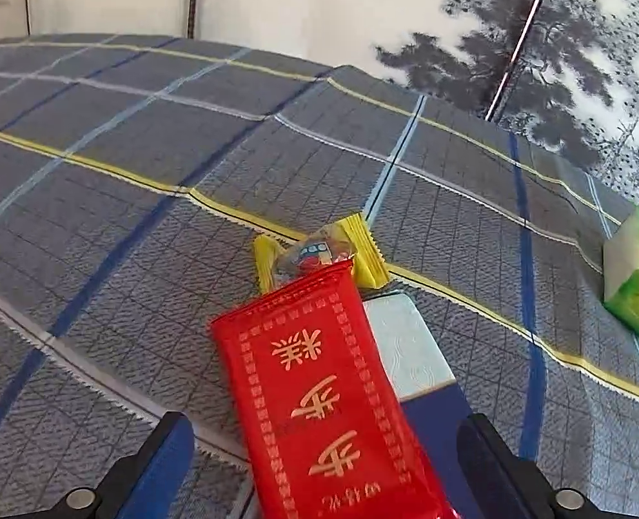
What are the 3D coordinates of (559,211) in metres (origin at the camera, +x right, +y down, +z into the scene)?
(0.198, -0.045, 0.287)

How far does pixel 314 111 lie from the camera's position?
1.027 ft

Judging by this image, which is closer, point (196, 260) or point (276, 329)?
point (276, 329)

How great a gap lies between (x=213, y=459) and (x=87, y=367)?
2.50 inches

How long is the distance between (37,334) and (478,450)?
6.78 inches

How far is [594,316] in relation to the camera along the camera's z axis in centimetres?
20.6

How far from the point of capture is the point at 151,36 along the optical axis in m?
0.439

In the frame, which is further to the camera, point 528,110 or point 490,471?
point 528,110

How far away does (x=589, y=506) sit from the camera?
5.6cm

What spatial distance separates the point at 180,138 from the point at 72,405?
0.192 m

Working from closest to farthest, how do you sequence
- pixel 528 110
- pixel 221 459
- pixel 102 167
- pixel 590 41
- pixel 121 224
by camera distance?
pixel 221 459 < pixel 121 224 < pixel 102 167 < pixel 590 41 < pixel 528 110

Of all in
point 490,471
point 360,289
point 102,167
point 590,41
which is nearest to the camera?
point 490,471

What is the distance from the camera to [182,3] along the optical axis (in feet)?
1.790

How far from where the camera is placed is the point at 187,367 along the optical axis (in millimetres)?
145

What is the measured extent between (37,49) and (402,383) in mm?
630

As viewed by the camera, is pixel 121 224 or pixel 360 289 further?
pixel 121 224

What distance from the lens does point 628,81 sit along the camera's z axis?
39.5cm

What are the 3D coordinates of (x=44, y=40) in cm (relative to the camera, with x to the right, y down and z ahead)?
(-42.1, -35.8, 43.9)

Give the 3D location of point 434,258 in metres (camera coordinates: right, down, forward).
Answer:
(0.064, -0.001, 0.216)

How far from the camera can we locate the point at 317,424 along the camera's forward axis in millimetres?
116

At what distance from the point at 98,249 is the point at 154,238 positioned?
0.030 metres

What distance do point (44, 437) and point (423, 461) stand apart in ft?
0.442

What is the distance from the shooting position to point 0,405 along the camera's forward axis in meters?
0.113
